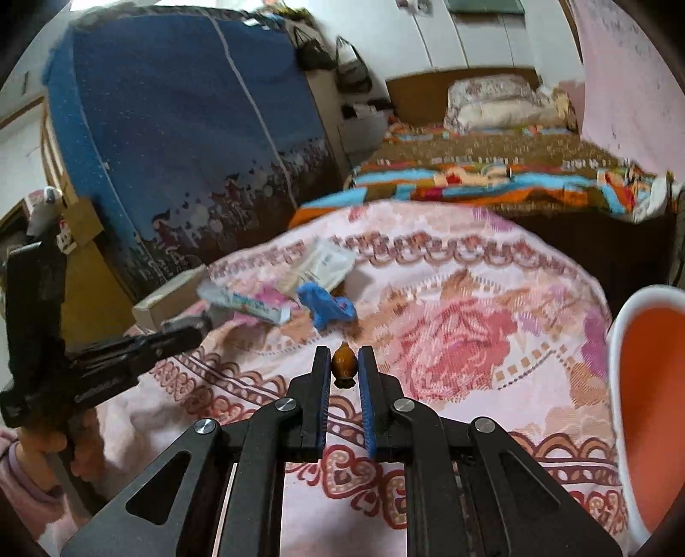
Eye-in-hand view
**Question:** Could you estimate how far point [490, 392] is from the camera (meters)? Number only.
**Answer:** 0.109

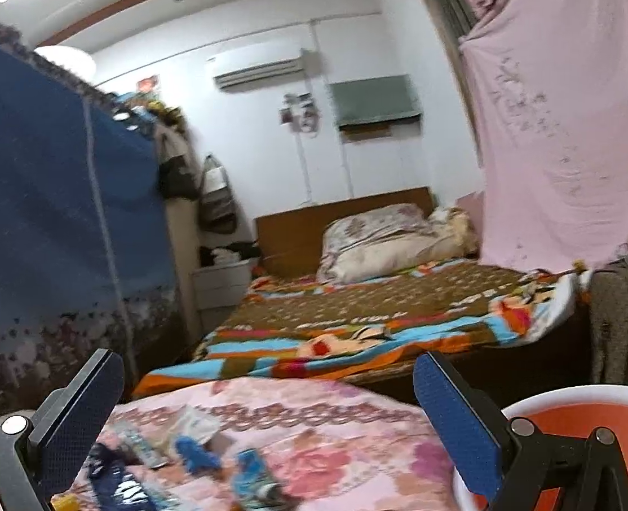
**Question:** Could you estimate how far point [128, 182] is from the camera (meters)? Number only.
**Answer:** 1.501

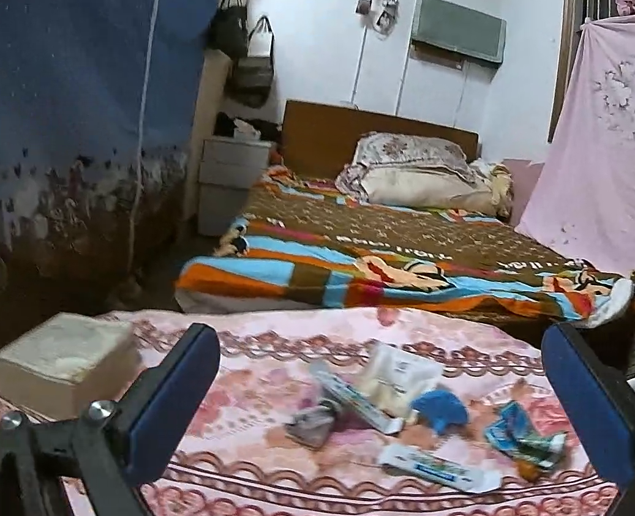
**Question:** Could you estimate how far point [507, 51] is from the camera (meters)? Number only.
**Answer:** 2.156

